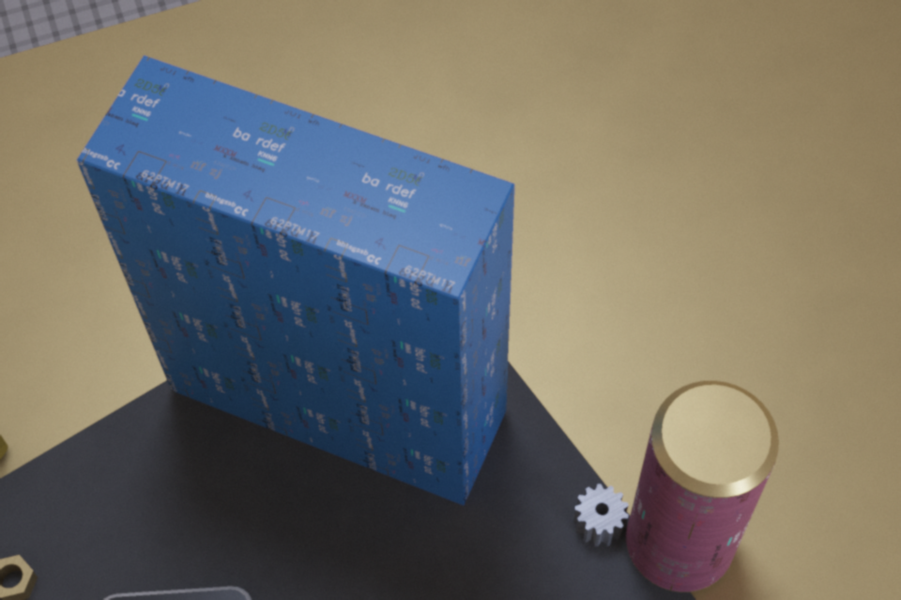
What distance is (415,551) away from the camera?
760mm

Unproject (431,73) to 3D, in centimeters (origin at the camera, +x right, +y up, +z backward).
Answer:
(-1.1, 13.2, -89.9)

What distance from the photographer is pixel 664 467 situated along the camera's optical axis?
2.097 feet

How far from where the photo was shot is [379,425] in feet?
2.37

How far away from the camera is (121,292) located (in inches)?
32.77

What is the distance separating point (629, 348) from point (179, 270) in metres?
0.26

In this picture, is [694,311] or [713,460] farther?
[694,311]

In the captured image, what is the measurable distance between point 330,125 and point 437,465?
0.640 ft

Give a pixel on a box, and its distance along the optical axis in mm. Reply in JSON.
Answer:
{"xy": [311, 273], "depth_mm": 614}

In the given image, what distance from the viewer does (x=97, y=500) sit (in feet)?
2.54

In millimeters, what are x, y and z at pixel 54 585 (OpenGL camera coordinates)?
(-193, -140, -754)

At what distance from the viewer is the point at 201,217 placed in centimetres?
61.2

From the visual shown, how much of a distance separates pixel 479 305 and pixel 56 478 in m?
0.28

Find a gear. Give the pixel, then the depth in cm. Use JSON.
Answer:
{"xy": [601, 515], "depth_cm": 76.6}

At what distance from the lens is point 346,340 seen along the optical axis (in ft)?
2.15

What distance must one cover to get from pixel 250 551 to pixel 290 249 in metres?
0.22

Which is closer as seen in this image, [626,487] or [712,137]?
[626,487]

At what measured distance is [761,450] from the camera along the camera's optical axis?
2.094 ft

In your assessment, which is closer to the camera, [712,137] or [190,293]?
[190,293]
